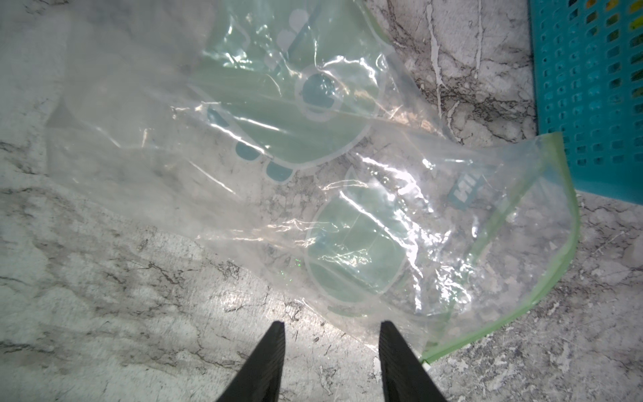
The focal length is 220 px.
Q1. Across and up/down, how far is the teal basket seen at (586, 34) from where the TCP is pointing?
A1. Right: 22.2 cm, then up: 12.4 cm.

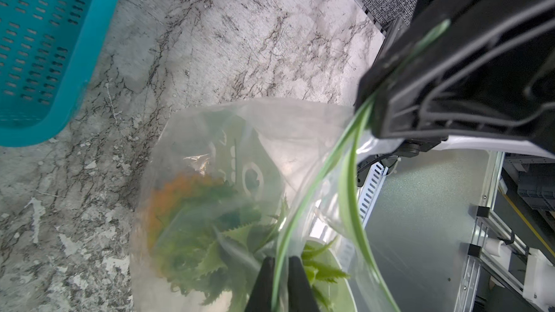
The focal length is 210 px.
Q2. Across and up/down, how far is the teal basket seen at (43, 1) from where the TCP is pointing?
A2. Left: 27.4 cm, then up: 12.0 cm.

